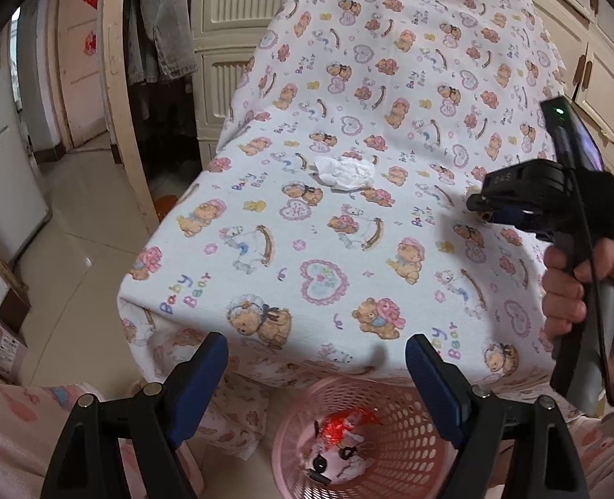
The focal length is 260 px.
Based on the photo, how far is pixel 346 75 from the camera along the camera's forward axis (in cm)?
32.6

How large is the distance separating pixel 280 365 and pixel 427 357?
0.964 ft

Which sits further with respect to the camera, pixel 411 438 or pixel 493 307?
pixel 411 438

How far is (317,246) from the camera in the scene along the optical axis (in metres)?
0.190

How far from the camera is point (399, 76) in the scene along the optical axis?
0.302m

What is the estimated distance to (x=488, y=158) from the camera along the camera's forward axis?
0.314 m

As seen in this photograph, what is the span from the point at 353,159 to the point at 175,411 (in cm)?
26.8

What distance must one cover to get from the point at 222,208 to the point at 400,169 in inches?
8.33

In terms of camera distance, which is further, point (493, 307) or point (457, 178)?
point (457, 178)

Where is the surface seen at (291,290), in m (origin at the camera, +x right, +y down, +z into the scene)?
(-0.010, 0.026, 0.161)

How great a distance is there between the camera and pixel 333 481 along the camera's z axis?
0.355 m

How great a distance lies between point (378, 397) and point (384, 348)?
303 millimetres

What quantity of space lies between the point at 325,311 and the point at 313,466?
17.35 inches

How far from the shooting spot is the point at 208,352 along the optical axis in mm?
91

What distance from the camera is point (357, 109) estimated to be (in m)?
0.337

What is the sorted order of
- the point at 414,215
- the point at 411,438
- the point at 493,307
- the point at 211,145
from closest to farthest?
the point at 493,307 → the point at 414,215 → the point at 411,438 → the point at 211,145

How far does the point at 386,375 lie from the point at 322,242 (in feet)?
0.343

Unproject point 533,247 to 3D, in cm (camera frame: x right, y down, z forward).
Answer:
(27.4, -0.7, 22.7)

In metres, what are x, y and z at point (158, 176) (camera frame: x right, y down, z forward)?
(-0.668, -0.336, 1.012)

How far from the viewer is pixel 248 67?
0.287m

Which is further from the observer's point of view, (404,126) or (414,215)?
(404,126)

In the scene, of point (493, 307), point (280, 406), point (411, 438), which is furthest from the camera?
point (280, 406)

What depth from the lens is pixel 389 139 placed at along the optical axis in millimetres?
332
